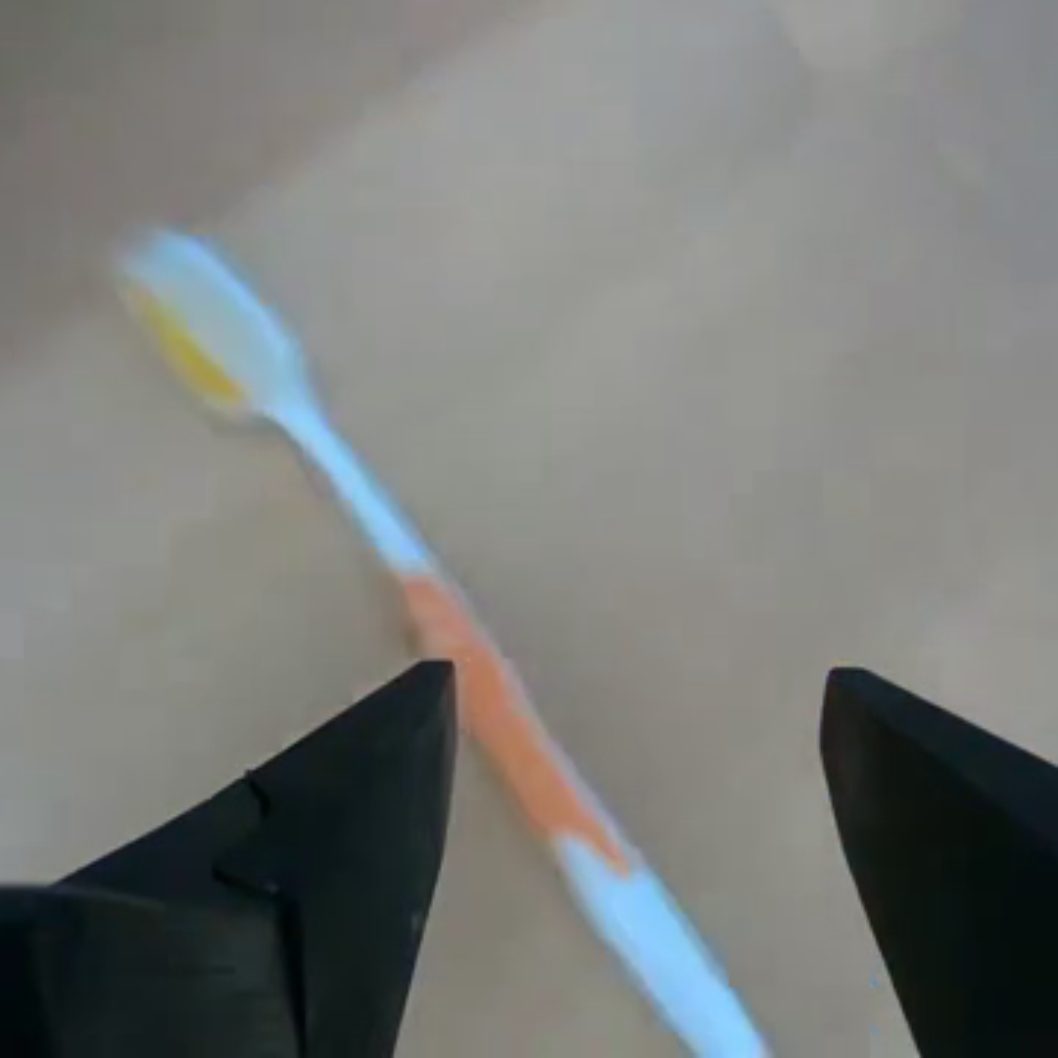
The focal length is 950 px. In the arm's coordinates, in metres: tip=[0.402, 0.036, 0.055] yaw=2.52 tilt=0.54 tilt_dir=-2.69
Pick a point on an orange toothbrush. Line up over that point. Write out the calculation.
Orange toothbrush: pixel (486, 706)
Going straight down, the gripper lands at: (519, 687)
Error right in the image ≈ -0.005 m
Error up in the image ≈ -0.003 m
Image right, in the arm's axes = (cos(yaw), sin(yaw)) = (cos(2.52), sin(2.52)) = (-0.813, 0.582)
Image up, in the arm's axes = (-sin(yaw), cos(yaw)) = (-0.582, -0.813)
Move = error right × image right + error up × image up = -0.005 × (-0.813, 0.582) + (-0.003) × (-0.582, -0.813) = (0.006, 0.000) m
New position = tip + move = (0.402, 0.036) + (0.006, 0.000) = (0.408, 0.036) m
Distance to move = √(0.006² + 0.000²) = 0.006 m
Already lined up (within 0.02 m)? 0.006 < 0.02, so yes
